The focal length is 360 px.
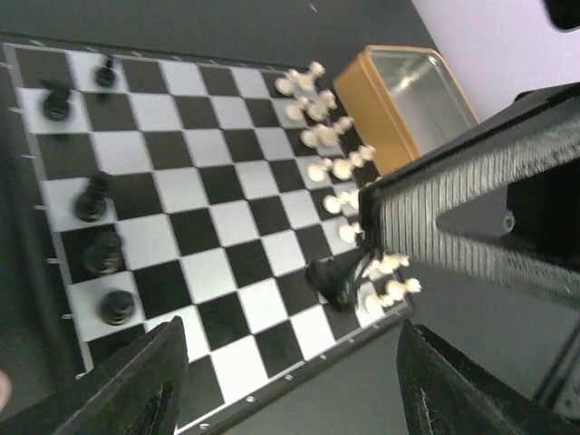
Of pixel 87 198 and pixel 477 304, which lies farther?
pixel 477 304

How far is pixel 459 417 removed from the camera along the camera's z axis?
0.070 meters

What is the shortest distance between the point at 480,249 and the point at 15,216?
23.5 centimetres

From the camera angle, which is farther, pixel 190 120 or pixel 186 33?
pixel 186 33

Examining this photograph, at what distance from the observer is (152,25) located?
12.04 inches

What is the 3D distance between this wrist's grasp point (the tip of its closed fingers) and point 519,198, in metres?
0.092

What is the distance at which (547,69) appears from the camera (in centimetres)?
58.8

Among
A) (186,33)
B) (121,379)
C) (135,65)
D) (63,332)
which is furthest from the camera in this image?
(186,33)

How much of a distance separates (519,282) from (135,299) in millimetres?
192

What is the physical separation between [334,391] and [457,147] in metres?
0.229

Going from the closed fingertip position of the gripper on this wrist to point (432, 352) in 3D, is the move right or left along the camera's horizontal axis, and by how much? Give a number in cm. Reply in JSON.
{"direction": "right", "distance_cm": 3.1}

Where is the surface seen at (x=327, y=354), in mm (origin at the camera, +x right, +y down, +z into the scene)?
(27, 102, 267)

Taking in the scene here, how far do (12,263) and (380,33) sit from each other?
553mm

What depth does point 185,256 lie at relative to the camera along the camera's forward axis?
23.3 centimetres

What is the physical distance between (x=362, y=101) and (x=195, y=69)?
7.48 inches

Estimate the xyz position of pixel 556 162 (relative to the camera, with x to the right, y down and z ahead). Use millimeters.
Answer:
(64, -14, 84)

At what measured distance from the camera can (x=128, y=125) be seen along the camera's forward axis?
0.243 m

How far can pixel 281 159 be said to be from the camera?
311mm

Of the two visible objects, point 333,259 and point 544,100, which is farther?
point 333,259

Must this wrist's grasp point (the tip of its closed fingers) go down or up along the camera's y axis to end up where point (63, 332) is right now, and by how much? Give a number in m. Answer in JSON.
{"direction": "down", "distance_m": 0.026}

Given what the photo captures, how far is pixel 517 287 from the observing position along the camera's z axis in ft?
0.311

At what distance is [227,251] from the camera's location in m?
0.250

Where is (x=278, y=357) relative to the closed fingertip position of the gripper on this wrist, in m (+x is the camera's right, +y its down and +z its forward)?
(-0.010, 0.062, 0.148)

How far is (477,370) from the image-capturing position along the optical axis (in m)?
0.068

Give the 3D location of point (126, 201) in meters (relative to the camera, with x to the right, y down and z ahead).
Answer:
(-0.105, -0.012, 0.224)

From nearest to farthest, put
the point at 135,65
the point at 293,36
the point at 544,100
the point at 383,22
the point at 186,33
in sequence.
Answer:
1. the point at 544,100
2. the point at 135,65
3. the point at 186,33
4. the point at 293,36
5. the point at 383,22

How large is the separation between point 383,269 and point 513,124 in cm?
23.7
